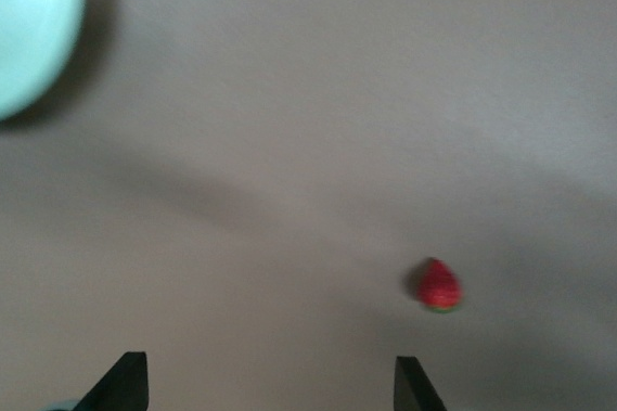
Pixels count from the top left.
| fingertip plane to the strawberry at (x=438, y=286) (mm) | 142 |
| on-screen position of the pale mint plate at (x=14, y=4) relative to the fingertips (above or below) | above |
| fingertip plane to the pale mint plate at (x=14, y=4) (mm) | 120 |
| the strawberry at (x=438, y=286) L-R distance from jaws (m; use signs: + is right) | 0.11 |
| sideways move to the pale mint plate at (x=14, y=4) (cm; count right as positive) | -17 |
